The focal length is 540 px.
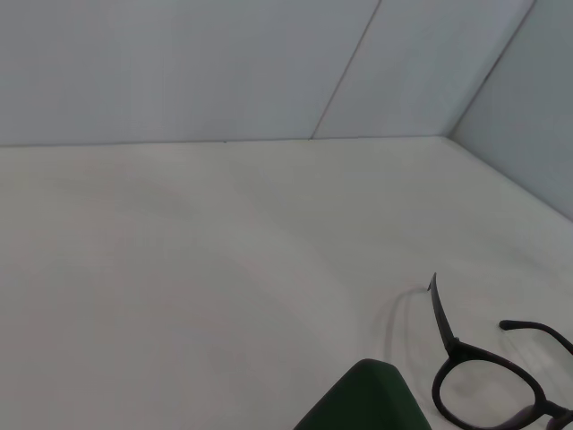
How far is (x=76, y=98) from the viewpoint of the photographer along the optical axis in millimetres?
382

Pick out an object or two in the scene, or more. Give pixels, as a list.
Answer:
- glasses [488, 386]

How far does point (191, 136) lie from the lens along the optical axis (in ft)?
1.593

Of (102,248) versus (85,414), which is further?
(102,248)

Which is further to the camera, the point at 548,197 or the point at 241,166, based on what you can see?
the point at 548,197

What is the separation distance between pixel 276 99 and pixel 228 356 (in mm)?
297

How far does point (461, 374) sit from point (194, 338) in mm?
193

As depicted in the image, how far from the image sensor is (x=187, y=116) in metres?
0.466

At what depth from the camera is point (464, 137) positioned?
877 millimetres

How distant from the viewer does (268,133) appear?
55.8 cm

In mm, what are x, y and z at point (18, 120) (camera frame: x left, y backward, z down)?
(173, -365, -64)

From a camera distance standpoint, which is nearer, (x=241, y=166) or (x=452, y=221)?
(x=241, y=166)

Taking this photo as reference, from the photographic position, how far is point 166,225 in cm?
37.8

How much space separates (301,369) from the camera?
12.57 inches

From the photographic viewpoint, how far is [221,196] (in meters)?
0.440

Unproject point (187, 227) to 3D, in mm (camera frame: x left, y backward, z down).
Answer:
(66, -385, 7)

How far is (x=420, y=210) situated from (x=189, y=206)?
11.23 inches

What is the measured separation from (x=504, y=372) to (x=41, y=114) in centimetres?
37.5
